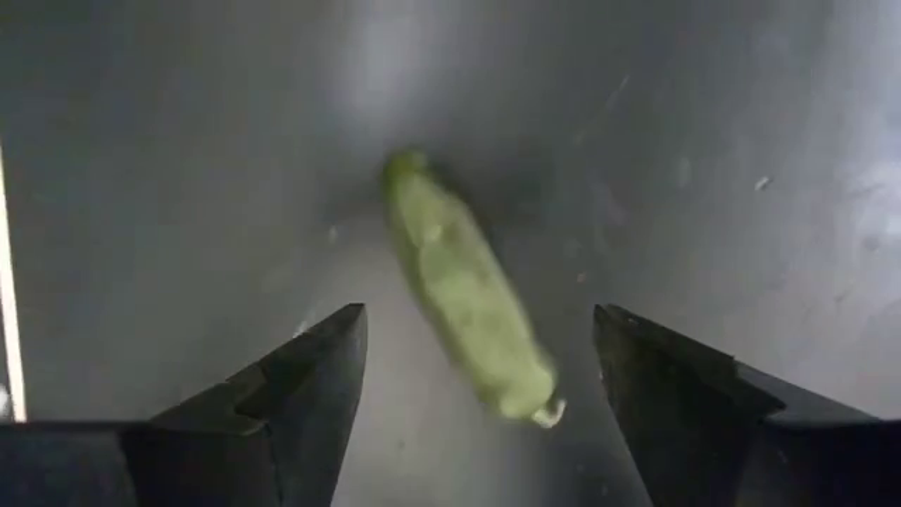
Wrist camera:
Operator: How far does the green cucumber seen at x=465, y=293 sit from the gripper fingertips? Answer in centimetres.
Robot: Looks like 7.9 cm.
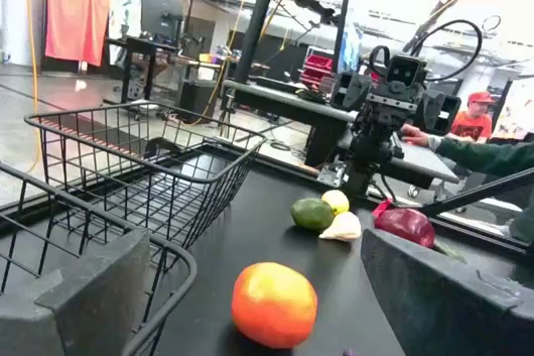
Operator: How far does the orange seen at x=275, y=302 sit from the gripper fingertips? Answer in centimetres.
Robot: Looks like 17.3 cm.
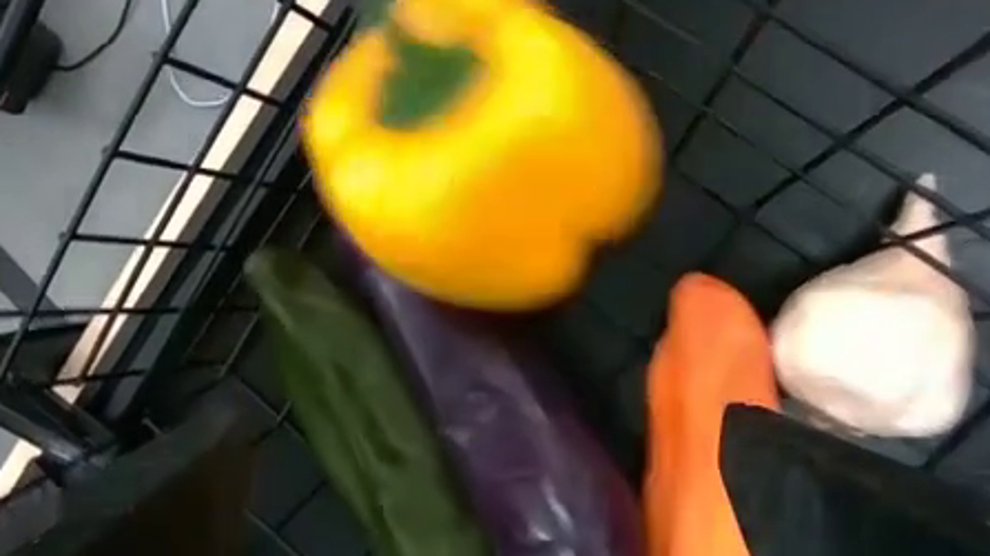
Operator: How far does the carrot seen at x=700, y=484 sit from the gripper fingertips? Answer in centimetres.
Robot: Looks like 9.8 cm.
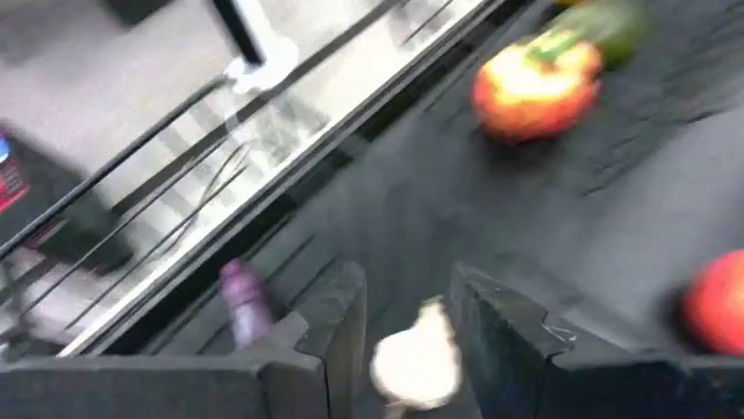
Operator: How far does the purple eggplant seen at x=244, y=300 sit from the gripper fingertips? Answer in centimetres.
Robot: Looks like 17.7 cm.
